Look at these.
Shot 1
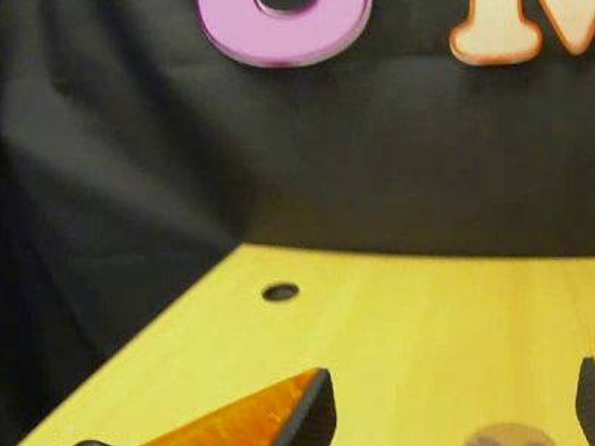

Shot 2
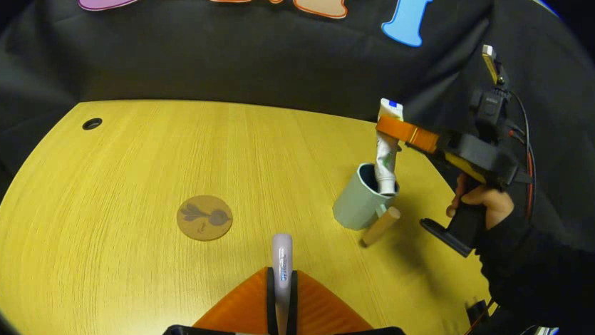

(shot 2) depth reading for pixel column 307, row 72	63.1 cm
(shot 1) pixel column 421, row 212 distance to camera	69.5 cm
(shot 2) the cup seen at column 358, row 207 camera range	34.4 cm
